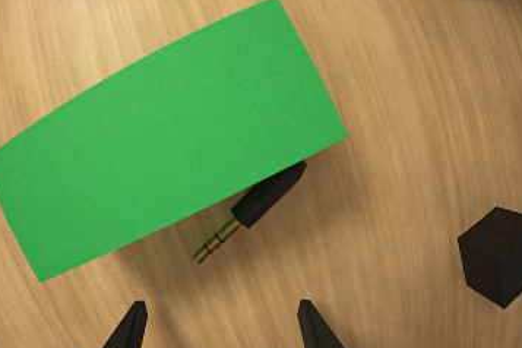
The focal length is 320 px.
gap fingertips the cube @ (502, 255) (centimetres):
15.0
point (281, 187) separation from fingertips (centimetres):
6.7
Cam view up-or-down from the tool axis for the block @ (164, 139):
up
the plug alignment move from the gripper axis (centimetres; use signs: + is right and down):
(1.3, -5.1)
